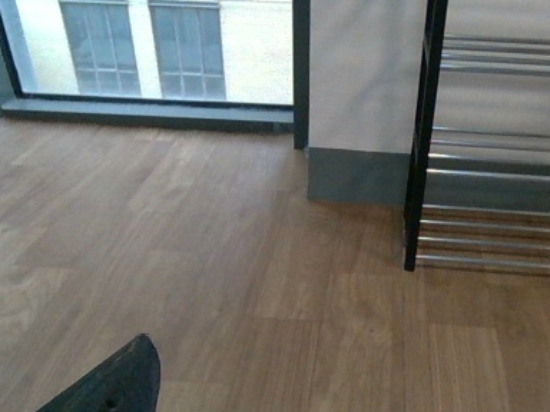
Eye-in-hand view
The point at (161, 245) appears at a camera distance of 105.1 centimeters.
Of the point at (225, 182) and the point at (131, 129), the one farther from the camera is the point at (131, 129).
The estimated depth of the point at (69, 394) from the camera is 8.4 centimeters.
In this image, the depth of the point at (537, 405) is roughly 67.6 centimeters.
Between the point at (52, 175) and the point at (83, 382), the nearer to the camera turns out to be the point at (83, 382).
